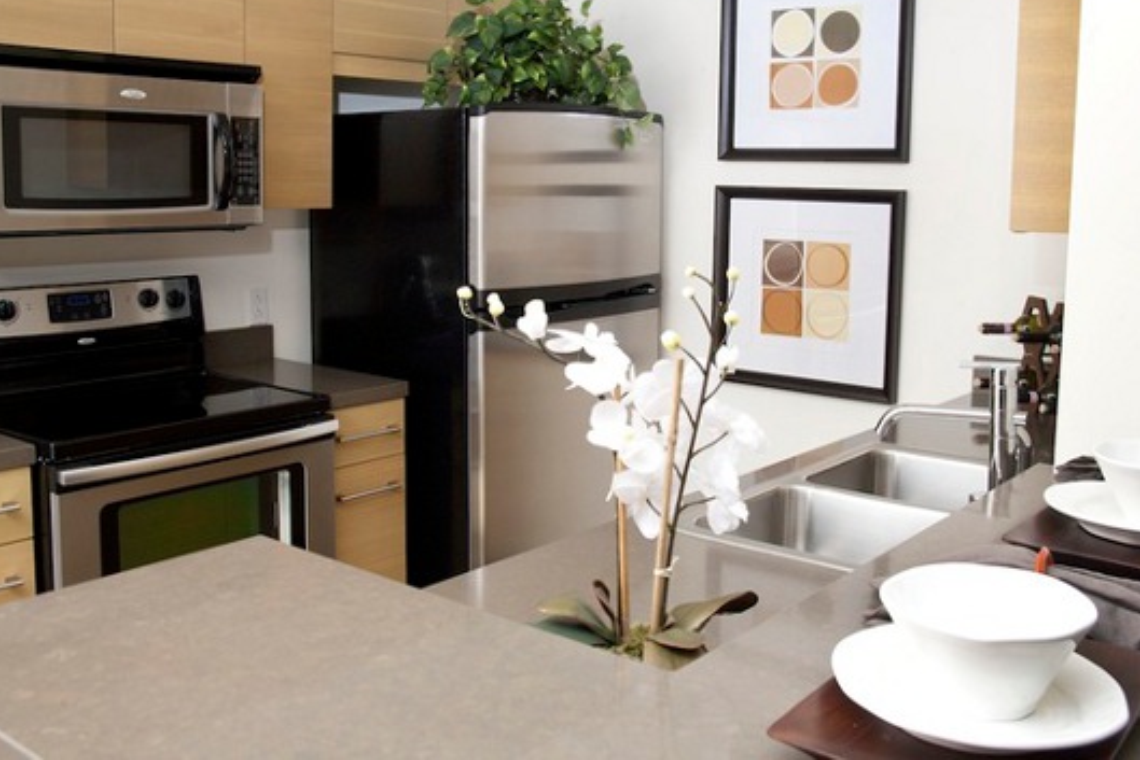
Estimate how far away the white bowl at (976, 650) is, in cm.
84.0
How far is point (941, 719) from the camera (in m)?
0.857
